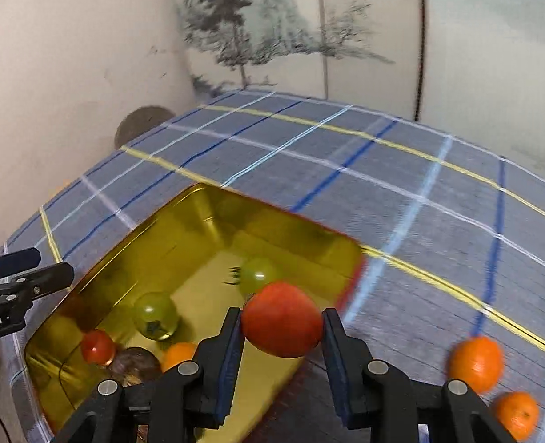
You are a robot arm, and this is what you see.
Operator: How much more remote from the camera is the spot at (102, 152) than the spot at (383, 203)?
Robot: The front-to-back separation from the spot at (383, 203) back to the spot at (102, 152) is 112.7 centimeters.
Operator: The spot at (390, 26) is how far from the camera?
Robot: From the viewpoint of this photo, the spot at (390, 26) is 61.3 centimeters away.
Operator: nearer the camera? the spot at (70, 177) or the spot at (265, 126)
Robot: The spot at (70, 177) and the spot at (265, 126) differ in depth, and the closer of them is the spot at (265, 126).
